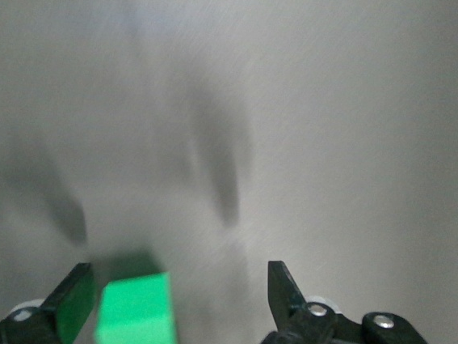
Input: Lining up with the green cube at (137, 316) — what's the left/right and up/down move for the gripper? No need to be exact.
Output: left: 20 millimetres, down: 7 millimetres
